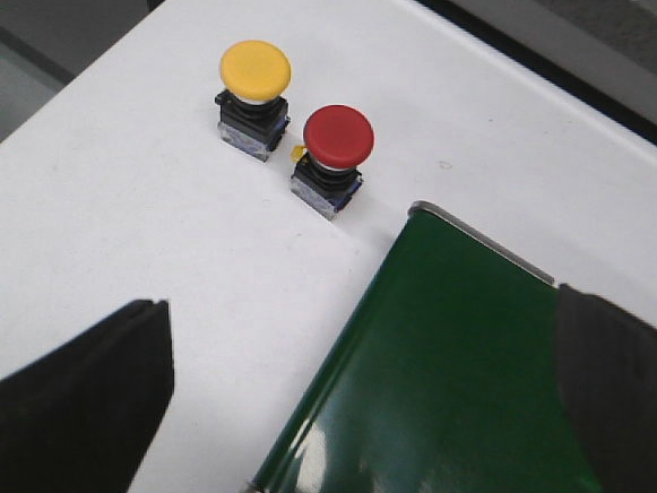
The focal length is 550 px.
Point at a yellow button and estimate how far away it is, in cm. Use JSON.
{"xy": [254, 68], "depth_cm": 30.4}
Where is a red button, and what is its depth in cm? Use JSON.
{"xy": [337, 132], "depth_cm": 29.9}
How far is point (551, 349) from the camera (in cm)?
27.7
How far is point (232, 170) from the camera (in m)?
0.359
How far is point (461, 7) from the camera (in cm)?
44.7
